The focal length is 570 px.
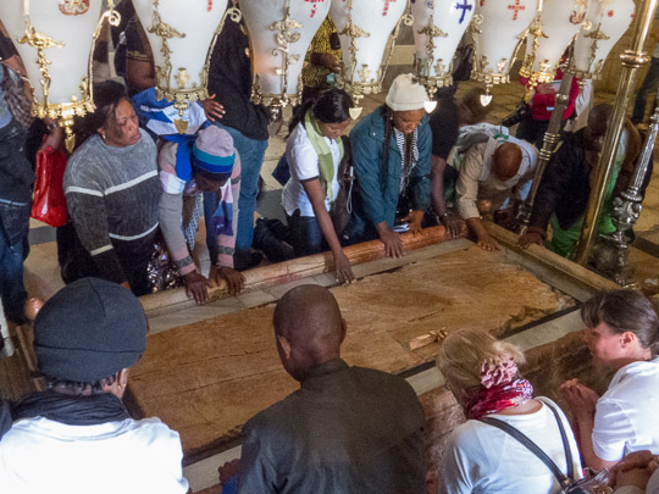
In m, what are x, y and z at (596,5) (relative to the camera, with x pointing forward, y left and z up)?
(2.29, -1.09, 0.99)

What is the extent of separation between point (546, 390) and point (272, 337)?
1.31 metres

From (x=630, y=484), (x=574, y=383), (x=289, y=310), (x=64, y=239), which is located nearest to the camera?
(x=630, y=484)

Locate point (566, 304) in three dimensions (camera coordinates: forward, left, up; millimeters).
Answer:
(2839, -1181, -284)

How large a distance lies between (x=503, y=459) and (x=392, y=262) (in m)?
1.55

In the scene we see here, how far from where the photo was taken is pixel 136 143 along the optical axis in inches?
99.3

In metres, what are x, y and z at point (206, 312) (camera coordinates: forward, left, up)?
(2.58, 0.56, -0.30)

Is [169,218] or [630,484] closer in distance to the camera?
[630,484]

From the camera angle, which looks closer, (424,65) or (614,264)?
(424,65)

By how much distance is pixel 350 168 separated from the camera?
3421 mm

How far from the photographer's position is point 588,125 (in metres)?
3.44

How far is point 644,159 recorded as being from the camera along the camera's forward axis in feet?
9.43

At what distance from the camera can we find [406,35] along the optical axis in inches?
363

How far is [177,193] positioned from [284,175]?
100 centimetres

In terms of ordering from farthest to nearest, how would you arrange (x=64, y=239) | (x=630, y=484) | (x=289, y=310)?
(x=64, y=239)
(x=289, y=310)
(x=630, y=484)

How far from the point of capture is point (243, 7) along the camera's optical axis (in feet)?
5.24

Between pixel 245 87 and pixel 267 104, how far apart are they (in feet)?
5.06

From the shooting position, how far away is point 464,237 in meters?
3.47

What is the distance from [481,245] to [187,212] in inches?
67.0

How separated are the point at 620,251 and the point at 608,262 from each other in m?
0.10

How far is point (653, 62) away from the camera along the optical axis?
7.09 m

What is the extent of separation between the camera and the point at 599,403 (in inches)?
74.5

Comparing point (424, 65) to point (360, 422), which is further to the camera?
point (424, 65)
